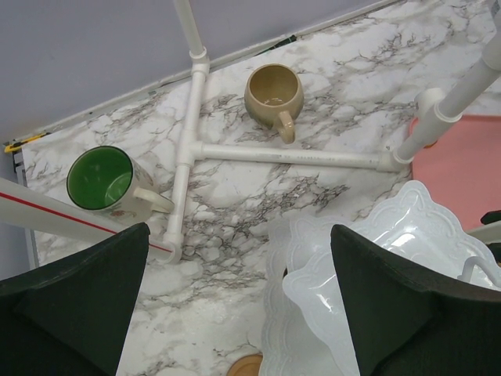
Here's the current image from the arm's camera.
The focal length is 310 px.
gripper pushed 20 inches where it points... still short of the green-lined mug at (106,184)? Yes or no?
Answer: no
Q: how far are the fingertips from the tan mug at (274,97)? Use inches. A rough figure will do. Use a full sentence.
Answer: The distance from the fingertips to the tan mug at (274,97) is 17 inches.
Gripper needs to go left or right to reach the green-lined mug at (106,184)? Use a full sentence.
Answer: To line up with the green-lined mug at (106,184), the gripper must shift left.
